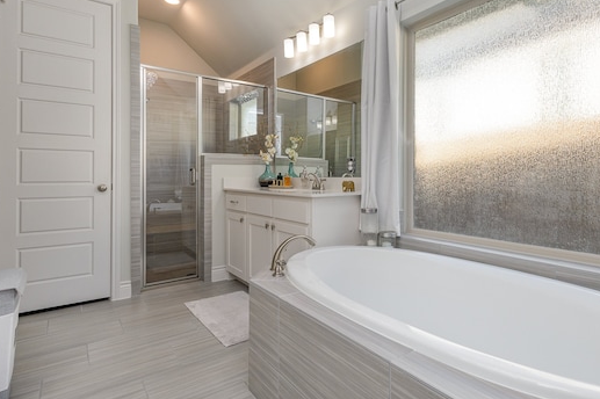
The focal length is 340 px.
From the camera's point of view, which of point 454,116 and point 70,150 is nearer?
point 454,116

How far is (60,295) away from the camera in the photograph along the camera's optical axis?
2.64m

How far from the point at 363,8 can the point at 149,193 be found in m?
2.33

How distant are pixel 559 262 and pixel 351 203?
1.26 meters

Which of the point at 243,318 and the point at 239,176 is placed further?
the point at 239,176

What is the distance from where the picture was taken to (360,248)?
6.38 ft

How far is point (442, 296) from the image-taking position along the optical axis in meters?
1.64

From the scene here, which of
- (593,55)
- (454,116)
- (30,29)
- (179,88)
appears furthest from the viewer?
(179,88)

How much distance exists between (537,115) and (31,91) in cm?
321

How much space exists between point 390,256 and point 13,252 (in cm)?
255

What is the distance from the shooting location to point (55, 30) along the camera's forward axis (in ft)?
8.30

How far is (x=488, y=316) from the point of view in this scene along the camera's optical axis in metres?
1.46

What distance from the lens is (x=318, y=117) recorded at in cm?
298

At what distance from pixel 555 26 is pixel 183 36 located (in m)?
4.30

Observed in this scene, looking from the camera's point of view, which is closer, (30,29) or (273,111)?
(30,29)

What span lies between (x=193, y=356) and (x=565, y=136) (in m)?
2.20

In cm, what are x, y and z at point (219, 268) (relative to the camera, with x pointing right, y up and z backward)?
(-74, -64, -328)

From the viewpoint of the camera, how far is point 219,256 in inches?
129

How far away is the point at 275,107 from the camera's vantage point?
3.41m

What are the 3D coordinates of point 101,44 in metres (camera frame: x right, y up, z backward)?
(-1.53, 1.20, -2.68)

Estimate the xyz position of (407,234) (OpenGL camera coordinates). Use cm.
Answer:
(74, -24, -232)

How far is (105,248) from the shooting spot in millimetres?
2774

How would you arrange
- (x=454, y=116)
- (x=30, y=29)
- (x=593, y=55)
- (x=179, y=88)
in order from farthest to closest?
1. (x=179, y=88)
2. (x=30, y=29)
3. (x=454, y=116)
4. (x=593, y=55)
